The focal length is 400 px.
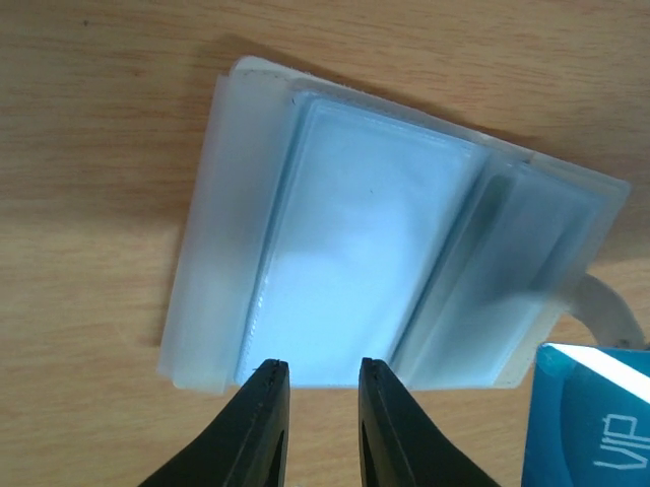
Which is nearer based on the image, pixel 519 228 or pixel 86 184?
pixel 86 184

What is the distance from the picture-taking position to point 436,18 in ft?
0.360

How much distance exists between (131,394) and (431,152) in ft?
0.418

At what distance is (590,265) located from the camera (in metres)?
0.177

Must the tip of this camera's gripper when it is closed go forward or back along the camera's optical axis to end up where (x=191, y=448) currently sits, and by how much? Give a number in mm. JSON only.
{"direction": "back", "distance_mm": 39}

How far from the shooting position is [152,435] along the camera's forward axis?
147 mm

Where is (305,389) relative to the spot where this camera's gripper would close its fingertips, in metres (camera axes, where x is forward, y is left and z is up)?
(0.065, 0.007, -0.026)

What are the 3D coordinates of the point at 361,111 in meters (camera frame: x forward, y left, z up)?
(0.105, -0.010, 0.034)

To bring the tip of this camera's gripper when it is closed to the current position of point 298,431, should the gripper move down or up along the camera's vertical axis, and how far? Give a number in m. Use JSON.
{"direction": "down", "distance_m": 0.048}

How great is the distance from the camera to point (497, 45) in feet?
0.388

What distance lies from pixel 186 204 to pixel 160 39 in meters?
0.042

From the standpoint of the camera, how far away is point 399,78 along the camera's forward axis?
115 millimetres

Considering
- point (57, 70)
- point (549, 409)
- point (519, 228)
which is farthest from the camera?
point (519, 228)

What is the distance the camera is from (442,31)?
0.112 meters

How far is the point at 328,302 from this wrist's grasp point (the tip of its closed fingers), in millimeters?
37

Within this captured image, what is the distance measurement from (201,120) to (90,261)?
0.168 feet

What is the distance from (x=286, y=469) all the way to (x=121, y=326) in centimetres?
10.6

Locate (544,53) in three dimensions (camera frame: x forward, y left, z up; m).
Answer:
(0.124, -0.070, 0.059)

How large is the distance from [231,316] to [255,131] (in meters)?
0.056

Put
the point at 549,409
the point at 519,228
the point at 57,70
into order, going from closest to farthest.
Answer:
the point at 57,70 → the point at 549,409 → the point at 519,228

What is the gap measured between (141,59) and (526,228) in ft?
0.436

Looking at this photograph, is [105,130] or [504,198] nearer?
[105,130]

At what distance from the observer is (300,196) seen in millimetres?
112

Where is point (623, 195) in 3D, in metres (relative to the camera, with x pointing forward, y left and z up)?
(0.156, -0.120, 0.018)

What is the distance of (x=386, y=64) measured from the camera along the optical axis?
11.2 centimetres

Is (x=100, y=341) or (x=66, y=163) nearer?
(x=66, y=163)

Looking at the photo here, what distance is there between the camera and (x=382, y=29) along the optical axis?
4.22 inches
